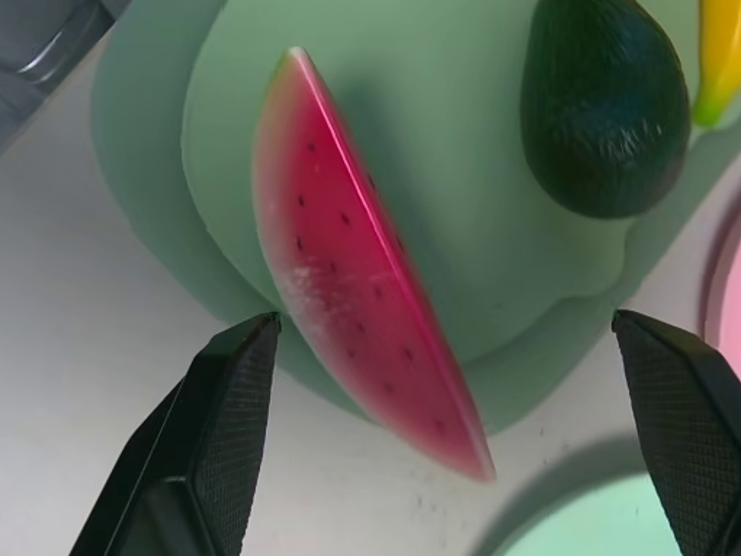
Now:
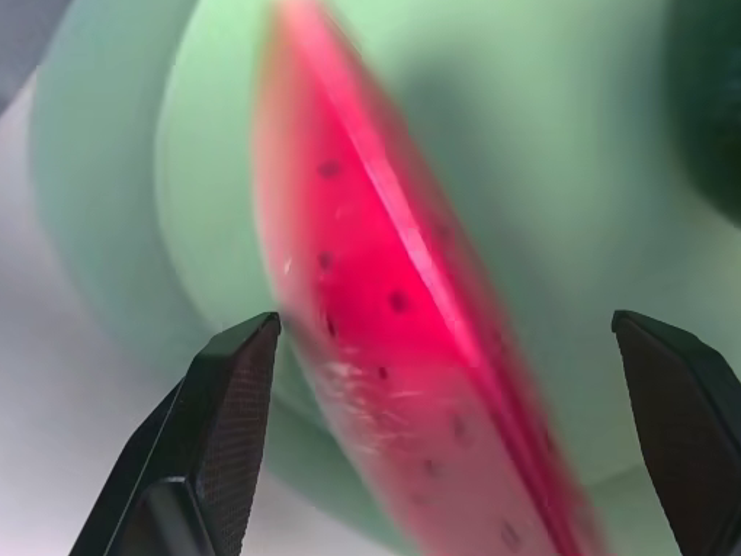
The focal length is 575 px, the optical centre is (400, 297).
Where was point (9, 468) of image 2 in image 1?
[58, 335]
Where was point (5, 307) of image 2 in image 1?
[60, 219]
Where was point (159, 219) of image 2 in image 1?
[177, 165]
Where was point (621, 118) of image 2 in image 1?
[492, 122]
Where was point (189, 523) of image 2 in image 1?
on the gripper
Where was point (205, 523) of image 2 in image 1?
on the gripper
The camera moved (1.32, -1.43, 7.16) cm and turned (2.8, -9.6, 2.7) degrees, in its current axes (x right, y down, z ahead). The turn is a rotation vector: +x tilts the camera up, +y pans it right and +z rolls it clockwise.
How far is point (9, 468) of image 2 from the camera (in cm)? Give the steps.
Match in image 1: (58, 335)
Lens distortion: small
Corrected for the turn = (58, 335) rotated by (-2.8, 9.6, -2.7) degrees = (179, 372)
Disparity in x = 179 - 9 = 170 px
Pixels from centre = 179 - 400 = -221 px
Depth = (focal length · move right - pixels from centre · move ahead) / disparity = (575 · 1.32 - (-221) · 7.16) / 170 = (759 - (-1582.36)) / 170 = 2341.36 / 170 = 13.8 cm
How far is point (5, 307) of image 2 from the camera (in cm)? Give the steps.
Match in image 1: (60, 219)
Lens distortion: small
Corrected for the turn = (60, 219) rotated by (-2.8, 9.6, -2.7) degrees = (178, 265)
Disparity in x = 178 - 5 = 173 px
Pixels from centre = 178 - 400 = -222 px
Depth = (focal length · move right - pixels from centre · move ahead) / disparity = (575 · 1.32 - (-222) · 7.16) / 173 = (759 - (-1589.52)) / 173 = 2348.52 / 173 = 13.6 cm
